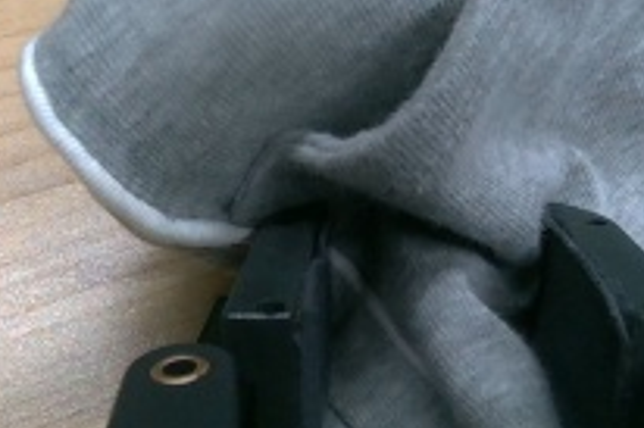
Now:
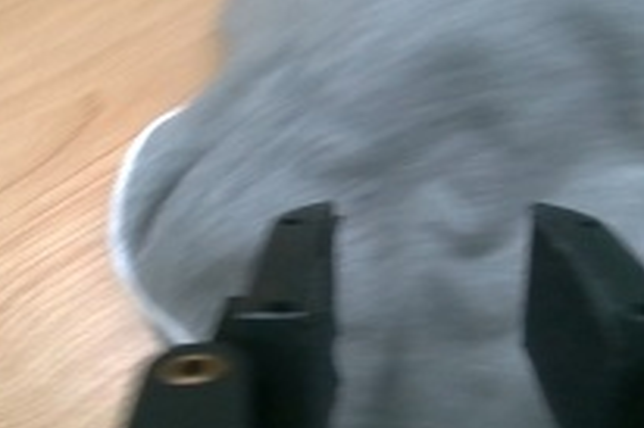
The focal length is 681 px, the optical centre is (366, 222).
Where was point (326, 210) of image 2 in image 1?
moved
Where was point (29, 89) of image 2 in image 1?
out of view
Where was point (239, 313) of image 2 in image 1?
on the gripper
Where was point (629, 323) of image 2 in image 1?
on the gripper
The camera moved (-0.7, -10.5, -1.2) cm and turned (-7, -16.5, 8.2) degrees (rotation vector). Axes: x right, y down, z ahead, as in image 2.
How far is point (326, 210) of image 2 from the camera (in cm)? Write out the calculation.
Same point in image 1: it moved, so can't triangulate
Estimated depth ≈ 11.5 cm
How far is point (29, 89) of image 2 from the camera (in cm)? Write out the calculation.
Same point in image 1: out of view, so can't triangulate
Estimated depth ≈ 19.2 cm
